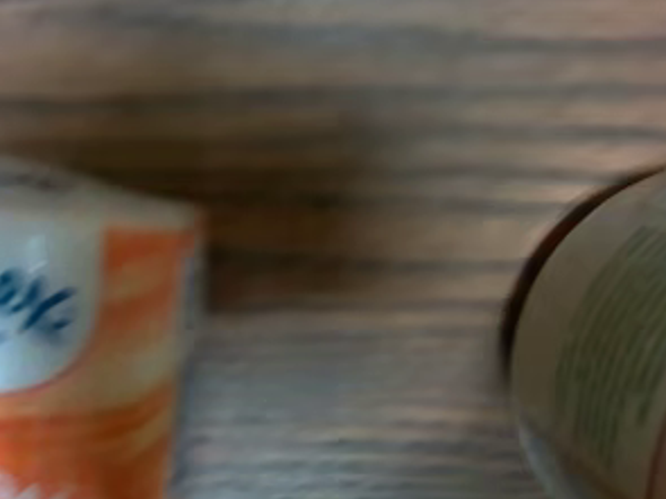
1. If you measured straight from the surface at <222, 34> to the surface at <658, 348> with a ruler, what would you get?
As the crow flies, the surface at <222, 34> to the surface at <658, 348> is 76mm.
2. what is distance between the surface at <360, 102> and the surface at <371, 170>
The actual distance between the surface at <360, 102> and the surface at <371, 170> is close to 11mm.
3. As seen in the photo, which lies farther from the camera: the surface at <561, 389> or the surface at <491, 454>?
From the camera's viewpoint, the farther of the surface at <561, 389> and the surface at <491, 454> is the surface at <491, 454>.
4. Who's farther from the camera here, the surface at <658, 348> or the surface at <114, 34>?
Comparing the surface at <658, 348> with the surface at <114, 34>, the object at greater depth is the surface at <114, 34>.
